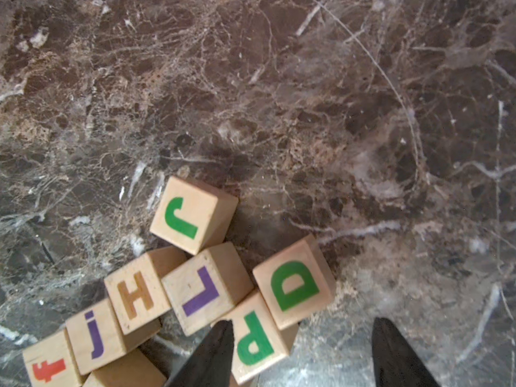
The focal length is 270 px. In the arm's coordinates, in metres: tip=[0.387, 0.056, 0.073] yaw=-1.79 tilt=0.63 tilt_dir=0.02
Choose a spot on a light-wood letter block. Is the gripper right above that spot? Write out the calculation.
Light-wood letter block: pixel (295, 278)
Going straight down, the gripper lands at: (311, 306)
Offset right in the picture: about -0.007 m
Offset up in the picture: about 0.011 m
Picture right, in the arm's axes = (cos(yaw), sin(yaw)) = (cos(-1.79), sin(-1.79)) = (-0.217, -0.976)
Picture up, in the arm's axes = (-sin(yaw), cos(yaw)) = (0.976, -0.217)
Move = offset right * picture right + offset up * picture up = -0.007 * (-0.217, -0.976) + 0.011 * (0.976, -0.217) = (0.012, 0.004) m
Goal = tip + move = (0.387, 0.056) + (0.012, 0.004) = (0.399, 0.060) m
Distance to move = sqrt(0.012^2 + 0.004^2) = 0.013 m
Lined up (within 0.02 m)? 0.013 < 0.02, so yes
